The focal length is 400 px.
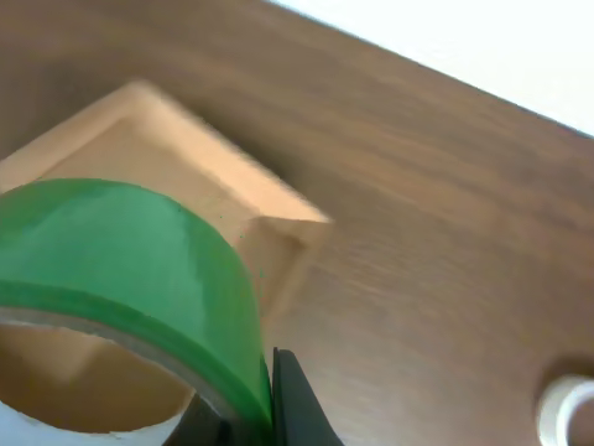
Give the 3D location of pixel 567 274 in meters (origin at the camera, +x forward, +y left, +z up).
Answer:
(0.436, -0.273, -0.052)

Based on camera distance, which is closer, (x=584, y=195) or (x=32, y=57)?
(x=32, y=57)

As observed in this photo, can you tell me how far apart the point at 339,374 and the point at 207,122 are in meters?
0.27

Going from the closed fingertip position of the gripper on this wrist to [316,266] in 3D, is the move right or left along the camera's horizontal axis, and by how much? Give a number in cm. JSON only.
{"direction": "right", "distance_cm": 2.7}

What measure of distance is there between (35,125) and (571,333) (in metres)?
0.56

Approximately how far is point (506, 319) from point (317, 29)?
351mm

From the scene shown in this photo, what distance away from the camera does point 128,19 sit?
15.25 inches

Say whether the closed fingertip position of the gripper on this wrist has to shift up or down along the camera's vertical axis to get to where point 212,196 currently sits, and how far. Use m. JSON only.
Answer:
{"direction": "up", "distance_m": 0.059}

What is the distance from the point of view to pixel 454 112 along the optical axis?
439mm

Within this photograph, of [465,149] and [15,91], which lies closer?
[15,91]

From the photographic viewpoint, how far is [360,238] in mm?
399

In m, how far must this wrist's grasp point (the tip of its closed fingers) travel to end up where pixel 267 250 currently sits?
0.29

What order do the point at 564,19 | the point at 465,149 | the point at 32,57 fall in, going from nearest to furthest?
the point at 564,19, the point at 32,57, the point at 465,149

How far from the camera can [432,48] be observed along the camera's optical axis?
0.41 m

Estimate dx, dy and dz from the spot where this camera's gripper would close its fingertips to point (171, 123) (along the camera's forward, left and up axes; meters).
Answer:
(0.257, 0.103, 0.124)

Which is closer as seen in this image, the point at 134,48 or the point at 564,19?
the point at 564,19

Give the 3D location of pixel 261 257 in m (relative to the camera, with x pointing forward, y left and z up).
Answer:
(0.378, 0.034, -0.032)

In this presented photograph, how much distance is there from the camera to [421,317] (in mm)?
399

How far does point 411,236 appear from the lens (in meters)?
0.41

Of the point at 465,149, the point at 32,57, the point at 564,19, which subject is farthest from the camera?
the point at 465,149

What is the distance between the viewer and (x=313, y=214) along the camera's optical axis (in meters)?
0.39

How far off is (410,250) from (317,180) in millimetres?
114

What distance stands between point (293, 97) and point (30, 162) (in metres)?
0.26

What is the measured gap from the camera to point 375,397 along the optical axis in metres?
0.38

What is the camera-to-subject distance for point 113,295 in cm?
6.1

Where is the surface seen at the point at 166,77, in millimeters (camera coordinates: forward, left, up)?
(386, 130, 144)

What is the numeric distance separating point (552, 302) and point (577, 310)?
2.7 centimetres
